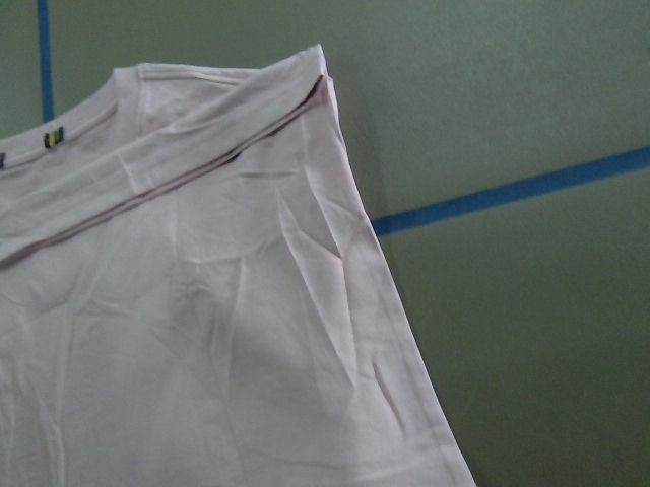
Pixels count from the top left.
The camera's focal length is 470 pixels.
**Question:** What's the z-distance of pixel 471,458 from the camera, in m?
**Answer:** The camera is 0.218 m from pixel 471,458.

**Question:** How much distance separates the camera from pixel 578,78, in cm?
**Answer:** It's 23.5 cm away.

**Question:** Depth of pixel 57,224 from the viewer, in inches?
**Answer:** Its depth is about 12.2 in.

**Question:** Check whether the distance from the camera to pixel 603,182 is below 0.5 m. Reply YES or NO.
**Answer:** YES

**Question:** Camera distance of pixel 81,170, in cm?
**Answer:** Its depth is about 31.3 cm.

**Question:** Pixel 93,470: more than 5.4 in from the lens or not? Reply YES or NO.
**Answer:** YES

